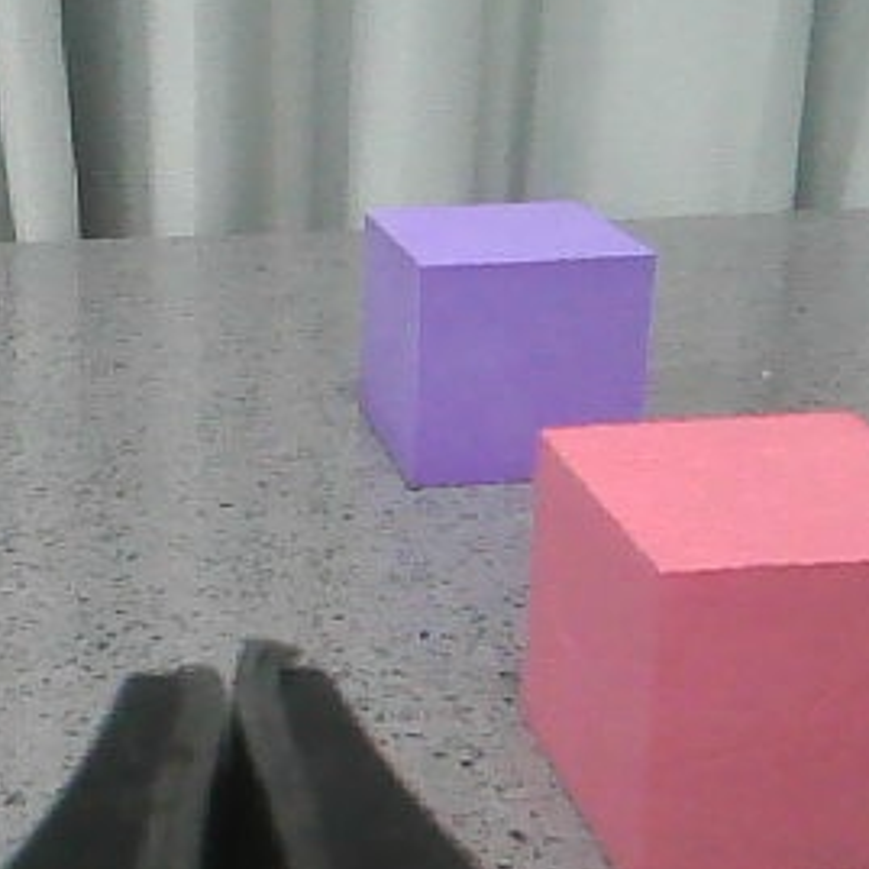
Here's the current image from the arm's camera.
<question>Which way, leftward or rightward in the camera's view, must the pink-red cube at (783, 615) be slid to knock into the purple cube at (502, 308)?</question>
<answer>leftward</answer>
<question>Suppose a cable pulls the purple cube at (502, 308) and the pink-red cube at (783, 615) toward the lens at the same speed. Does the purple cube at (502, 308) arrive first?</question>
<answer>no</answer>
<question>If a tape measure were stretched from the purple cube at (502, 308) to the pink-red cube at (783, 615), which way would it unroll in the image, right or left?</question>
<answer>right</answer>
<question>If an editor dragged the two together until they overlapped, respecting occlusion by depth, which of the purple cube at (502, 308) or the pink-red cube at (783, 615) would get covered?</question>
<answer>the purple cube</answer>
